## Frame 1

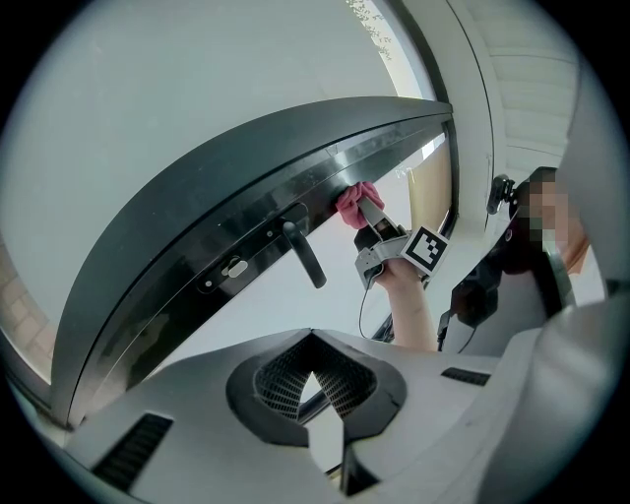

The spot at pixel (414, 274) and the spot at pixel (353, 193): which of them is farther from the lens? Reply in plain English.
The spot at pixel (353, 193) is further.
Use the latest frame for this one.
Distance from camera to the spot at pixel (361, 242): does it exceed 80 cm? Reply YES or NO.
NO.
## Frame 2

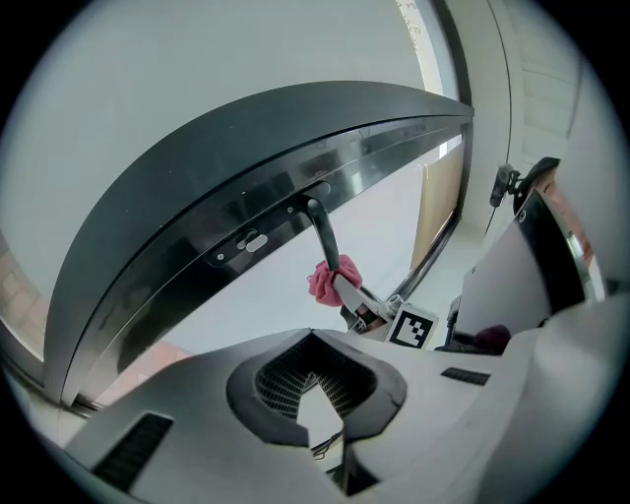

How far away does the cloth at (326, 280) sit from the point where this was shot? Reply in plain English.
I'd estimate 28.2 cm.
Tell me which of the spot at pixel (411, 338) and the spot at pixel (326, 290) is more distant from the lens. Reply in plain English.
That would be the spot at pixel (326, 290).
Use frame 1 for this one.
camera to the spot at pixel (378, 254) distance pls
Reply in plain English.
I'd say 26.4 cm.
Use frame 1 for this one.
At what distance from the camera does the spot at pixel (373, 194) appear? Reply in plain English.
The depth is 30.2 cm.
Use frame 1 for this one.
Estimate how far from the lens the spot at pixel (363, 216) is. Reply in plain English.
Maybe 29.8 cm.
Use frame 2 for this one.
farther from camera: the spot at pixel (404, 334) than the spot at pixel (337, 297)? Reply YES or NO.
NO.
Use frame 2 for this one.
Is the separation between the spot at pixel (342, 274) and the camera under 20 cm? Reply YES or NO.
NO.
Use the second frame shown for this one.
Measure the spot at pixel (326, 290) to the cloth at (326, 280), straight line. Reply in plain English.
2.1 cm or so.
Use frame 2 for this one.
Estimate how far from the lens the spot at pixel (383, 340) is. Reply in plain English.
Roughly 20.1 cm from the viewpoint.
